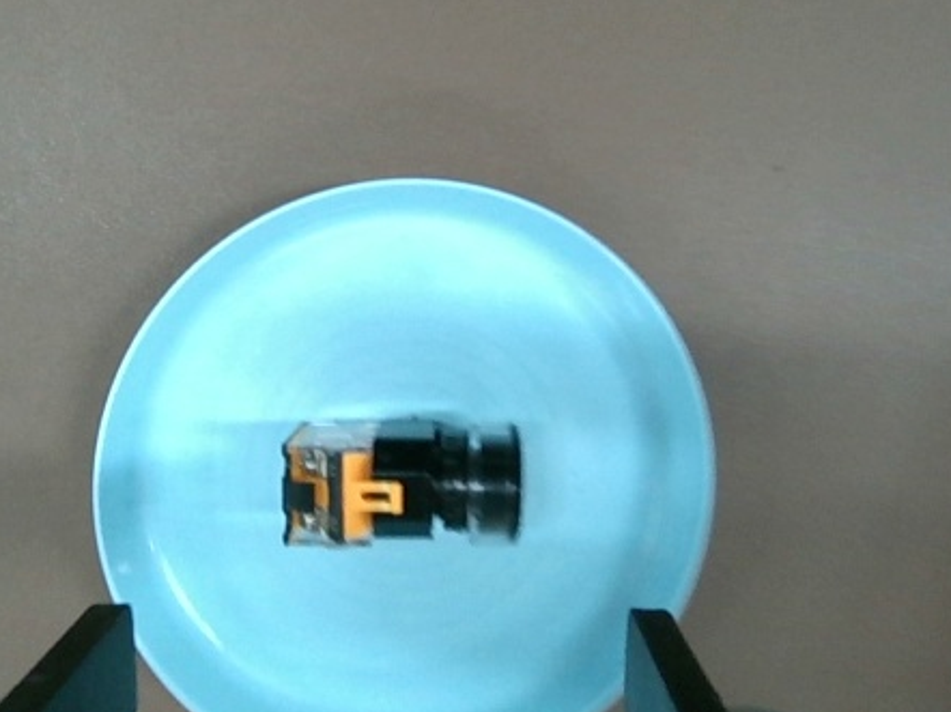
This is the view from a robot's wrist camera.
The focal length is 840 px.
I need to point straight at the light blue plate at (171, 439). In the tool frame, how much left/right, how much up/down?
left by 6.9 centimetres and up by 2.5 centimetres
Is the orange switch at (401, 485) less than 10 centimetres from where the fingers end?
yes
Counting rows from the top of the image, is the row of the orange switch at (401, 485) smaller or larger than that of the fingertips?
smaller
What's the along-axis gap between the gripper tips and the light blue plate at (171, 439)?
8.8 centimetres
